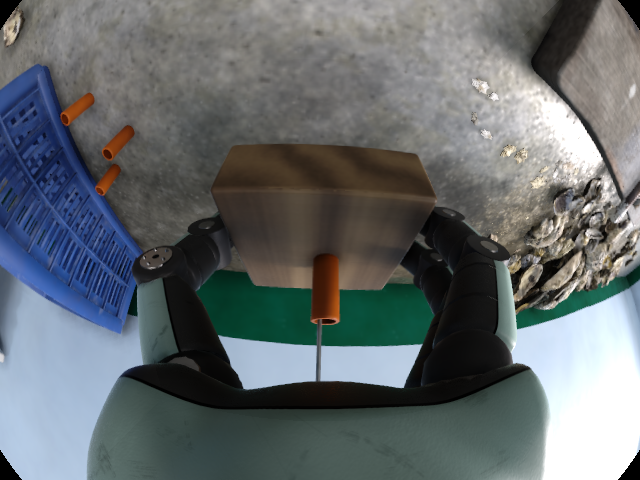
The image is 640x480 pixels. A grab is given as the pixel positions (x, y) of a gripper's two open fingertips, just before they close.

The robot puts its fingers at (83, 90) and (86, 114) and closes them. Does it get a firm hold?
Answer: Yes

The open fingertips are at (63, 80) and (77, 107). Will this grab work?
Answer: No

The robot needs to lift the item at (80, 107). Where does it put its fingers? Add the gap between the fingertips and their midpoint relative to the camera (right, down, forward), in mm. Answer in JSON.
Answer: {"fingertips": [[78, 89], [91, 117]], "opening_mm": 38, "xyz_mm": [-236, -137, 113]}

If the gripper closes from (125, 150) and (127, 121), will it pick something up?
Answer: Yes

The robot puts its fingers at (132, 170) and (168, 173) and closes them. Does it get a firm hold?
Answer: No

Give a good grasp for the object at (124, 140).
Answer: [[114, 123], [135, 148]]

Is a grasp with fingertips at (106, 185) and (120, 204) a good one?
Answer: No

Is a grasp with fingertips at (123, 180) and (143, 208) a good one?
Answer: No

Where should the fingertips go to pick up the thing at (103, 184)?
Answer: [[104, 160], [120, 183]]

